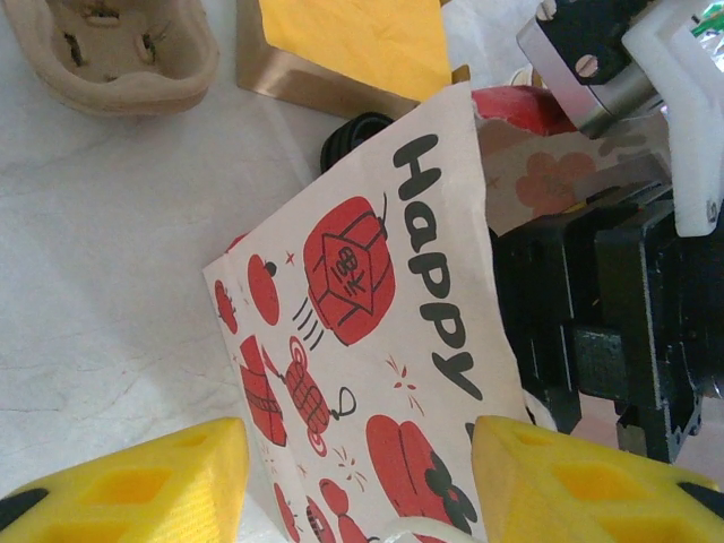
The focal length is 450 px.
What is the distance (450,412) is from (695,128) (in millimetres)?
95

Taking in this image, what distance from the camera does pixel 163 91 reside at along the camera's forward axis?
0.264 m

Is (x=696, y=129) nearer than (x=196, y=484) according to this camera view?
No

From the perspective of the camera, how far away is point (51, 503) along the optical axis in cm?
6.0

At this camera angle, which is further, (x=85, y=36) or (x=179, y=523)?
(x=85, y=36)

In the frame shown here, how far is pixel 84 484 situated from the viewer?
0.065 meters

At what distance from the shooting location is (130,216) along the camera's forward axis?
29.6 cm

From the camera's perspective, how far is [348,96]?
14.68 inches

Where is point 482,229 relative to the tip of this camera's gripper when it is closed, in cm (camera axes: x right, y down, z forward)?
(2.9, -4.5, 1.1)

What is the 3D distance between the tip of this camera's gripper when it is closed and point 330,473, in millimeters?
140

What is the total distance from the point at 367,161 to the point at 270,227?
3.03 inches

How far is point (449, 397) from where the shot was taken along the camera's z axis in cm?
12.8

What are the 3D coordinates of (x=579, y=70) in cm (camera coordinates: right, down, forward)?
(6.1, -5.5, 12.1)

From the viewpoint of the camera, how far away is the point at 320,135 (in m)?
0.392

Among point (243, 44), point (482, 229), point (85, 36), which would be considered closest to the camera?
point (482, 229)

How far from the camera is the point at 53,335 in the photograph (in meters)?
0.262

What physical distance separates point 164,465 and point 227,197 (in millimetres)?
287

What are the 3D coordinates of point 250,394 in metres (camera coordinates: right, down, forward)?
(-0.069, 0.080, 0.292)

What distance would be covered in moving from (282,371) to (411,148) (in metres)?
0.151

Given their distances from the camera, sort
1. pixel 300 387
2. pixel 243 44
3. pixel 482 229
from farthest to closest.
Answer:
pixel 243 44
pixel 300 387
pixel 482 229

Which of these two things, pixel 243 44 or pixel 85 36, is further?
pixel 243 44

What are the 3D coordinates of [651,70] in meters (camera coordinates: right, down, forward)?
(0.073, -0.050, 0.109)

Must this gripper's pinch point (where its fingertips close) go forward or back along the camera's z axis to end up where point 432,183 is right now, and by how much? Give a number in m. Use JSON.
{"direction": "forward", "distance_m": 0.020}

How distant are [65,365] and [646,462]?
29.4 centimetres

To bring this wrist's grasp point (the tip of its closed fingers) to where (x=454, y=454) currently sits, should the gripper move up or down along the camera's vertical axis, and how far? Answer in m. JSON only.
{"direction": "down", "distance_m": 0.020}

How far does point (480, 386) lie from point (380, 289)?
4.4 centimetres

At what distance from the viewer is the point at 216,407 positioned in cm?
30.7
